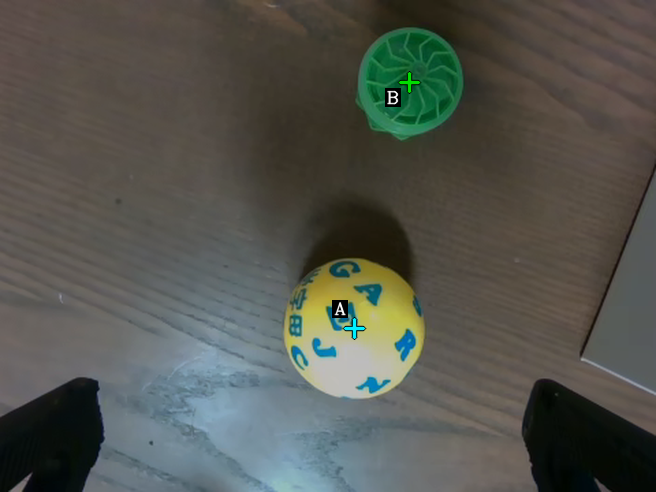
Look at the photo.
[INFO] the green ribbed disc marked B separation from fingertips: 17 cm
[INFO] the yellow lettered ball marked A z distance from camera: 18 cm
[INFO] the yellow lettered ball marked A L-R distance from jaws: right: 2 cm
